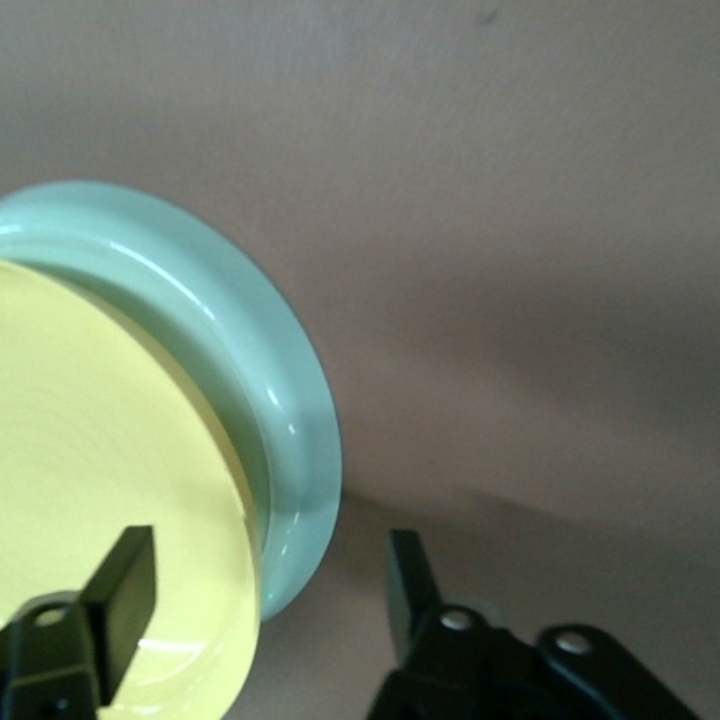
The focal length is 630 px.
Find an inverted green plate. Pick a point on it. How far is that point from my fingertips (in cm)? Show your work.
Where the fingertips would meet: pixel (275, 561), depth: about 16.4 cm
Inverted green plate: pixel (274, 372), depth: about 19.1 cm
Forward = object depth - fingertip depth = 19.1 - 16.4 = 2.7 cm
Right of the fingertips: about -0.2 cm
Down from the fingertips: about -4.8 cm
Total distance = sqrt(forward^2 + right^2 + down^2) = sqrt(2.7^2 + (-0.2)^2 + (-4.8)^2) = 5.5 cm
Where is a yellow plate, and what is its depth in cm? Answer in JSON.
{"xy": [5, 461], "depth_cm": 22.4}
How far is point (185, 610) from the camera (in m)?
0.209
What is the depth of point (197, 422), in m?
0.179
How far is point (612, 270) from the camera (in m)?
0.166
